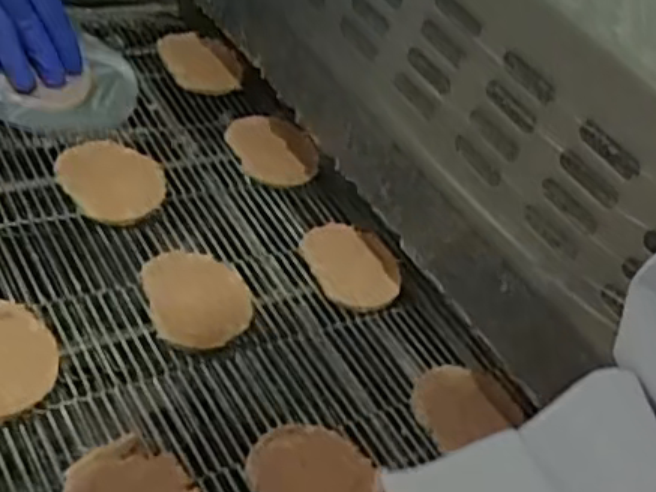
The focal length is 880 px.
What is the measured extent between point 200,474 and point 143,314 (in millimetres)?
107

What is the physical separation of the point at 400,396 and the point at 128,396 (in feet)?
0.509

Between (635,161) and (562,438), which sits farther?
(635,161)

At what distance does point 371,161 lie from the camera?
0.547 meters

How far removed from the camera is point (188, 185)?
0.584 m

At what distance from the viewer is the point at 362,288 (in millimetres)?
556

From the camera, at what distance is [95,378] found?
45.2 centimetres

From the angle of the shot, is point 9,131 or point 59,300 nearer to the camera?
point 59,300

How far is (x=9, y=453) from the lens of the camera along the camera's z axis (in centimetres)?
41.0

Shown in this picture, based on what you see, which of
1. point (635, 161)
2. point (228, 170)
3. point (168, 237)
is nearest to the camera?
point (635, 161)

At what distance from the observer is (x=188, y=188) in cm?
58.3

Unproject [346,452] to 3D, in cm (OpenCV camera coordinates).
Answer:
(0.9, 10.8, 45.7)

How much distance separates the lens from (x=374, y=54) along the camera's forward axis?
0.539m

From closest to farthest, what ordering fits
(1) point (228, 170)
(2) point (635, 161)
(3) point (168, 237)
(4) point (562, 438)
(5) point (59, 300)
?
(4) point (562, 438) → (2) point (635, 161) → (5) point (59, 300) → (3) point (168, 237) → (1) point (228, 170)

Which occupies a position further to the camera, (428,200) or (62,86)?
(62,86)

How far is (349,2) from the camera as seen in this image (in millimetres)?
550

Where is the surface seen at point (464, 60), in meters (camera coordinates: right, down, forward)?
(0.074, -0.100, 0.479)

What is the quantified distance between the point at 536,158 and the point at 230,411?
20.8cm

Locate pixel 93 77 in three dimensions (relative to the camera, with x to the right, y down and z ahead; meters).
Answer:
(-0.163, -0.117, 0.611)

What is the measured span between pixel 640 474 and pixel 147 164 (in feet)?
1.300

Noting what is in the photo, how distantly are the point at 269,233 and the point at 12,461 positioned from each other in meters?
0.227

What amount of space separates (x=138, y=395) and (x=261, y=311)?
0.100 m

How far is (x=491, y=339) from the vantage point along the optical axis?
48.6cm
